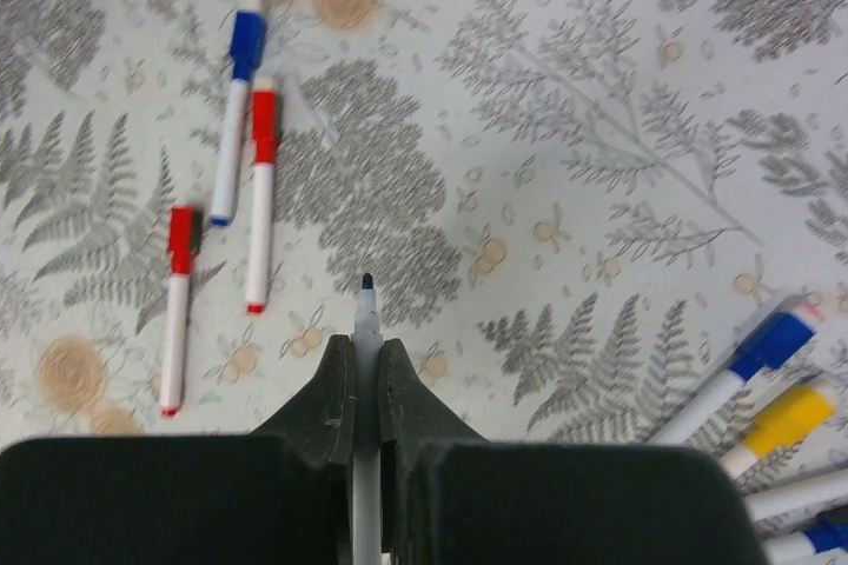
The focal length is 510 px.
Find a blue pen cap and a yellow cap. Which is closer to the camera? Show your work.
Blue pen cap: at (249, 24), depth ≈ 24.1 cm
Yellow cap: at (800, 409), depth ≈ 20.7 cm
Compare the depths: 20.7 < 24.1
Closer: yellow cap
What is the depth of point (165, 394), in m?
0.251
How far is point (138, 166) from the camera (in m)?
0.263
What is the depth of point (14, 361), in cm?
27.4
